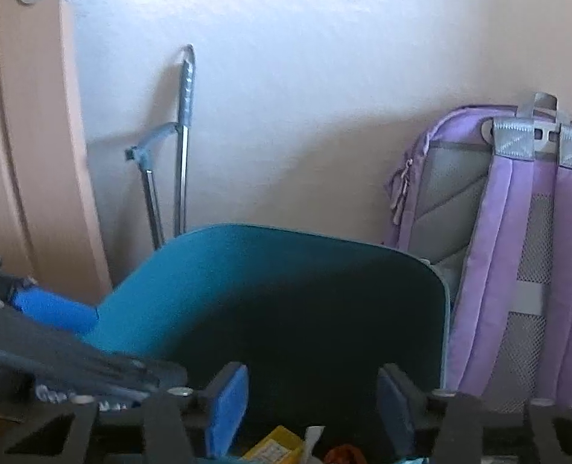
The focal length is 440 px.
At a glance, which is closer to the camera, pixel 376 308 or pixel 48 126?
pixel 376 308

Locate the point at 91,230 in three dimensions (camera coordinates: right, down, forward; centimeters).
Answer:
(-31.0, -0.6, 66.4)

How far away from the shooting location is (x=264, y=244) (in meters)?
0.383

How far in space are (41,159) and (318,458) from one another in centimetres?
56.0

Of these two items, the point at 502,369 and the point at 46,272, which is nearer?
the point at 502,369

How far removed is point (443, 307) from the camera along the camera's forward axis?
0.275m

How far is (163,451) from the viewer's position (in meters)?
0.068

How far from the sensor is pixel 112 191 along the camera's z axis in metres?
0.731

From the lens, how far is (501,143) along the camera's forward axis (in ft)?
1.462

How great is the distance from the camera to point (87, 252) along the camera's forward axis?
672mm

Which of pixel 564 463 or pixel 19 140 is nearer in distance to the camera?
pixel 564 463

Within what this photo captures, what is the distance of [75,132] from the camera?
0.593m

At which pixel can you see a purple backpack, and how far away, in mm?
(534,255), 426 mm

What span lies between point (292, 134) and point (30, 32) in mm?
408

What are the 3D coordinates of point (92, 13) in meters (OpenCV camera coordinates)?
(-0.306, -0.345, 0.592)

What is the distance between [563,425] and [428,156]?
1.463ft

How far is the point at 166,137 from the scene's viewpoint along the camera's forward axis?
2.040ft

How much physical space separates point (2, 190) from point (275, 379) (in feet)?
1.769
